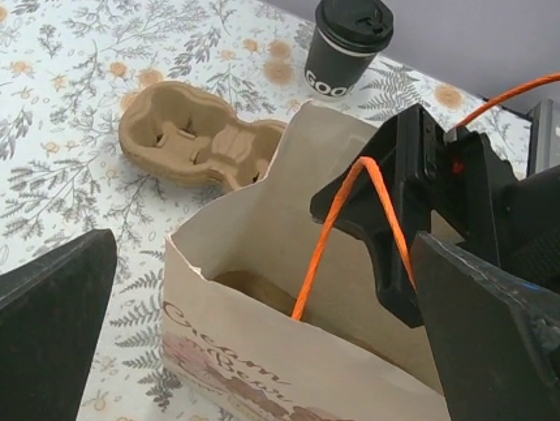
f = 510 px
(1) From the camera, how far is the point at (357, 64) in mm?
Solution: 574 mm
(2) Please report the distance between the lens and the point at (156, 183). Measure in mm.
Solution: 530 mm
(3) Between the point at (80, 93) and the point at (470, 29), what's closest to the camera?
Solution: the point at (80, 93)
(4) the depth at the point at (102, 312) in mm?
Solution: 140 mm
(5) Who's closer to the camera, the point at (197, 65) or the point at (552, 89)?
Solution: the point at (197, 65)
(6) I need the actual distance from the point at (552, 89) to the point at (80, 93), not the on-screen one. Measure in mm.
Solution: 637 mm
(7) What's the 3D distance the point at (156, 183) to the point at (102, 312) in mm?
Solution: 402 mm
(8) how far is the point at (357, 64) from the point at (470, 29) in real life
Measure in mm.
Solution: 207 mm
